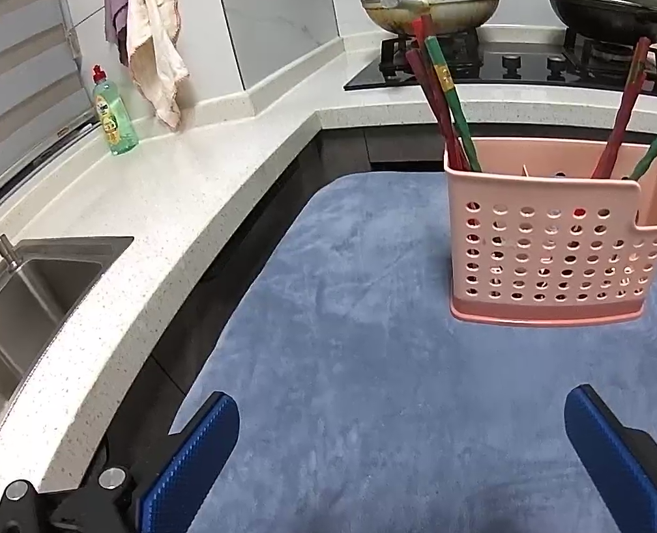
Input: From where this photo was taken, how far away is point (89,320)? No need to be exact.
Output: 37 centimeters
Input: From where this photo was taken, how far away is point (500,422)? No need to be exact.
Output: 25 centimeters
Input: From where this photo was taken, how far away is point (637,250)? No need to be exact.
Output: 24 centimeters
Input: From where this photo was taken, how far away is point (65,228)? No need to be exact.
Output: 60 centimeters
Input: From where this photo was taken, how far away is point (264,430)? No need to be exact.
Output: 30 centimeters
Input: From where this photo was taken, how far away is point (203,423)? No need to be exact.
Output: 10 centimeters
